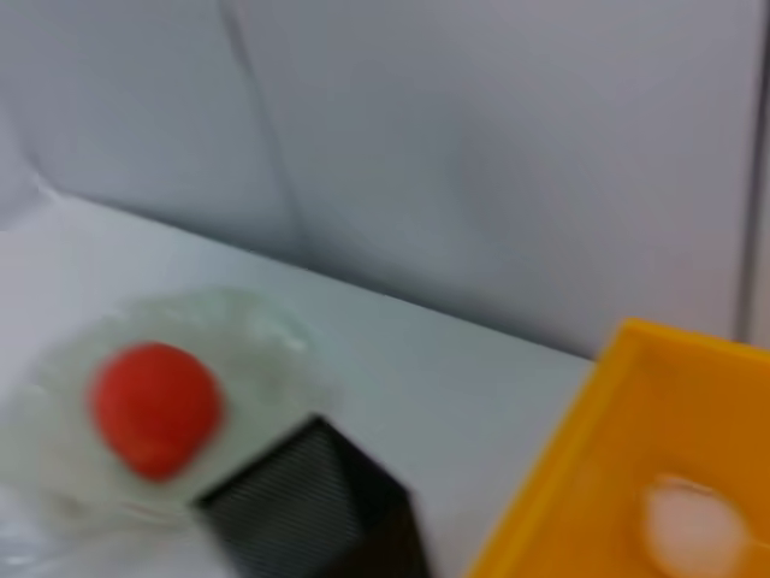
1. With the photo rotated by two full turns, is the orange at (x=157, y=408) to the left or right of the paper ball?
left
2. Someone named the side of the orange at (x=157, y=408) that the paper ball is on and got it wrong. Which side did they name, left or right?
left
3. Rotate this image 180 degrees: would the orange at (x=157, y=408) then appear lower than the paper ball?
yes
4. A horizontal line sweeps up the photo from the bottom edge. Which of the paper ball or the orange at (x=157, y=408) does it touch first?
the paper ball
